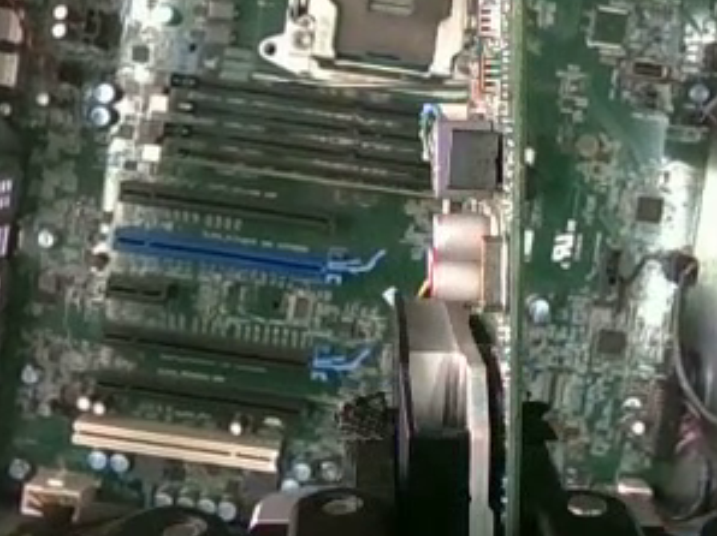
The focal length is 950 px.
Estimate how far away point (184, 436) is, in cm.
39.3
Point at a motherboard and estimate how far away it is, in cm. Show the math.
Location: (289, 128)
Edges: (7, 113), (695, 197)
Span in the image = sqrt((695 - 7)^2 + (197 - 113)^2) = 693 px
Real span ≈ 29.3 cm
Distance from the camera = focal length * real span / span in the image = 950 * 29.3 / 693 = 40.2 cm
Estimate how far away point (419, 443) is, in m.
0.120
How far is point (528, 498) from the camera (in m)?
0.117
